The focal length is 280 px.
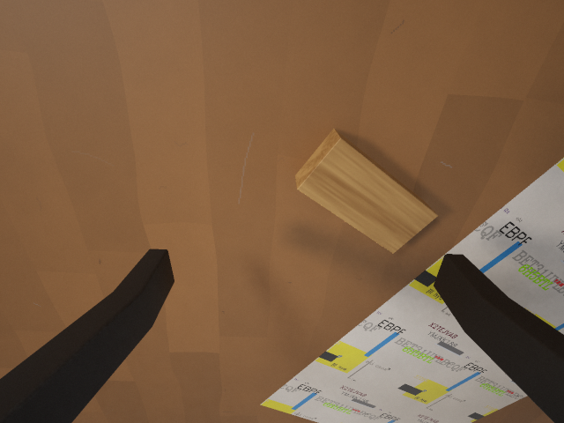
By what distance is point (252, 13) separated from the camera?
109 millimetres

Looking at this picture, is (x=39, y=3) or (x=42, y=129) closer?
(x=39, y=3)

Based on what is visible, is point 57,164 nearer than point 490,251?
Yes

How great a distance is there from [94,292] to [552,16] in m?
0.275

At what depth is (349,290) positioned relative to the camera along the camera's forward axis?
0.188 meters

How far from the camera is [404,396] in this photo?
26.2 cm

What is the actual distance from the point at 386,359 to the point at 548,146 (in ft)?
0.611

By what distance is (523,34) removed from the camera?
0.376ft

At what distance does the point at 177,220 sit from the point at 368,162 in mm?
106

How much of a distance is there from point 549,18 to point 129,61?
0.172 meters

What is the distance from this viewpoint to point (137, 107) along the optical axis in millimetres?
125

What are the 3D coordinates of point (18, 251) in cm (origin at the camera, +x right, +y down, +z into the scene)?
(-15.5, 2.4, 16.5)

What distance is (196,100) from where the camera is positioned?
0.408ft

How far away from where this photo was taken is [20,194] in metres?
0.146

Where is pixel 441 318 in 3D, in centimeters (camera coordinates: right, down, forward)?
(11.7, 7.9, 20.5)

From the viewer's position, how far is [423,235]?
166mm

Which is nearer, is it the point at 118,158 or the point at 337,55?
the point at 337,55
